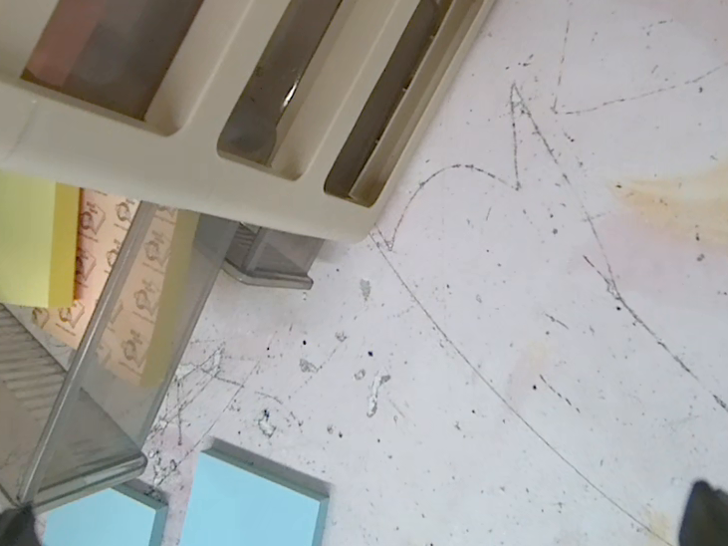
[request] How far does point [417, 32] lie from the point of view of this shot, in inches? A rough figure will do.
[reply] 12
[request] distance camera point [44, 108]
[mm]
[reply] 155
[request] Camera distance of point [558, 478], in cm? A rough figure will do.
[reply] 31
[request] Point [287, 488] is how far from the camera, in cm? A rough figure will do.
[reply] 36
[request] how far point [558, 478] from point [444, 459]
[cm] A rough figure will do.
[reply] 5
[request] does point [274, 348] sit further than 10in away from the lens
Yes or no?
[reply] Yes
